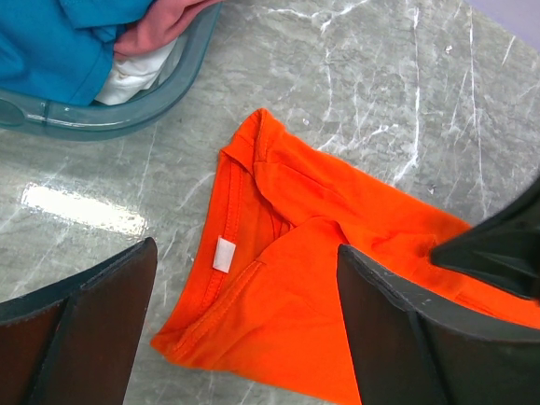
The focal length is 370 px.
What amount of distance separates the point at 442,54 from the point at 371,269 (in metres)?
0.47

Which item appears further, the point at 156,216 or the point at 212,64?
the point at 212,64

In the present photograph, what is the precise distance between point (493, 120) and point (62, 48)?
51.5cm

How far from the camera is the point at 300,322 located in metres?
0.33

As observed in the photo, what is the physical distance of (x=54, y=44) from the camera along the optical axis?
9.16 inches

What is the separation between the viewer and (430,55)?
470mm

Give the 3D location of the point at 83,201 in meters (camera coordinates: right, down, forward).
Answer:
(-0.146, -0.001, 0.281)

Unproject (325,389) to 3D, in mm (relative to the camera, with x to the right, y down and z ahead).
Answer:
(51, 172, 333)

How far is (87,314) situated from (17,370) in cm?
2.6

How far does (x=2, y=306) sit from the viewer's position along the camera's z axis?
0.08m

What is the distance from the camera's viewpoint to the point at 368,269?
11.4 cm

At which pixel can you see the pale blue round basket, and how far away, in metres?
(76, 121), 0.209 metres

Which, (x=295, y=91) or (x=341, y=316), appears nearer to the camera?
(x=341, y=316)

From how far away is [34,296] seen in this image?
0.285 ft

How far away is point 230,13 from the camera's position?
1.183 feet

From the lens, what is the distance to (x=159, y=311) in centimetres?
29.1

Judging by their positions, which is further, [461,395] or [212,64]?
[212,64]

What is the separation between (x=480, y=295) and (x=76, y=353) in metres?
0.46
